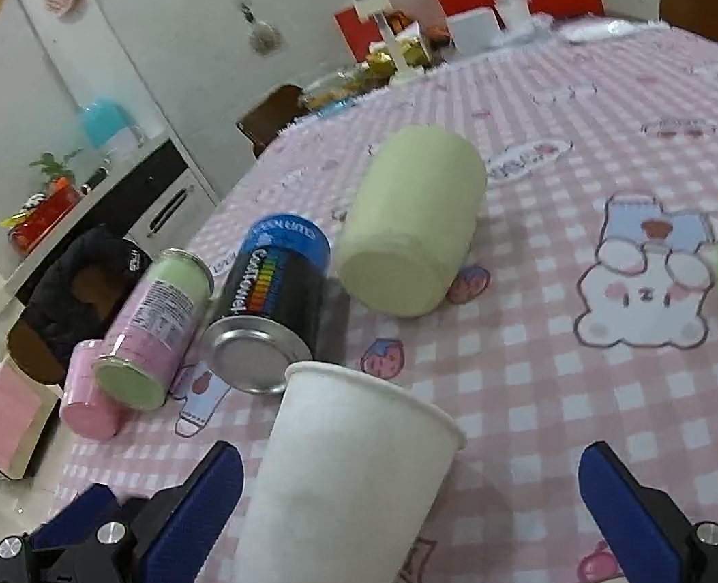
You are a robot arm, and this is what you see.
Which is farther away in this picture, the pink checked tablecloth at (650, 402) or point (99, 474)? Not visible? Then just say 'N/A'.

Point (99, 474).

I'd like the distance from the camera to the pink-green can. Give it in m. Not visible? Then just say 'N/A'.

Approx. 0.292m.

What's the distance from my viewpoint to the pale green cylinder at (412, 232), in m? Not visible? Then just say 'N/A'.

Approx. 0.200m.

